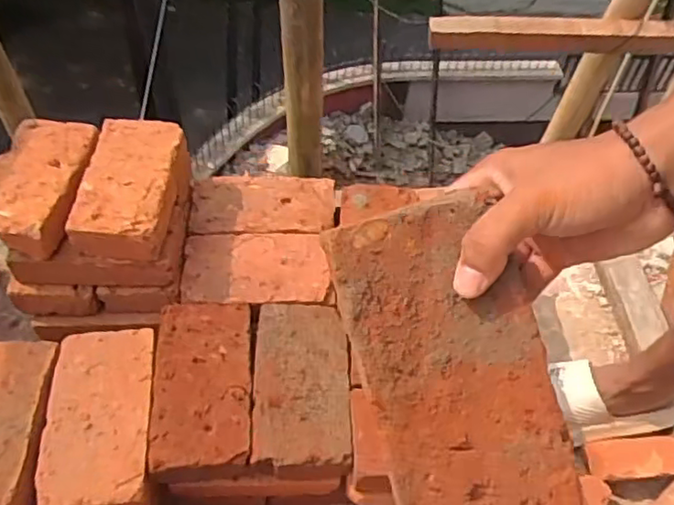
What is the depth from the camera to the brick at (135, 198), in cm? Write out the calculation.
Edge pixels: (159, 121), (106, 258)
Physical size parallel to the image plane ≈ 17.8 cm
Size in the image = √((159 - 106)² + (258 - 121)²) = 147 px
Focal length ≈ 630 px
Depth = focal length · physical size / size in the image = 630 · 17.8 / 147 = 76.3 cm
